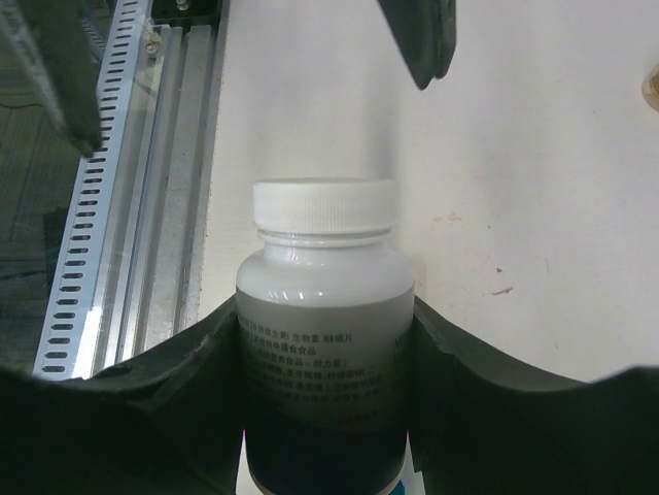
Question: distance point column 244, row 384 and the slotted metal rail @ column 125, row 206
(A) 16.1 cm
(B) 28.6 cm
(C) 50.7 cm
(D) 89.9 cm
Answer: B

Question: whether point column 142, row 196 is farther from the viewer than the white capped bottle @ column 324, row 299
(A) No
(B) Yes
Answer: B

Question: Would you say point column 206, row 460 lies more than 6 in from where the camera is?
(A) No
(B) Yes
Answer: A

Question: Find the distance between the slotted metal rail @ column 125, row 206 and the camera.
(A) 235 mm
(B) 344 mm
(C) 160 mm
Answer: B

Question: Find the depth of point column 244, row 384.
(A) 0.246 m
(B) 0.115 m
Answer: B

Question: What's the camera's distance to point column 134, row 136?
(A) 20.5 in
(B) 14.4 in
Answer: B

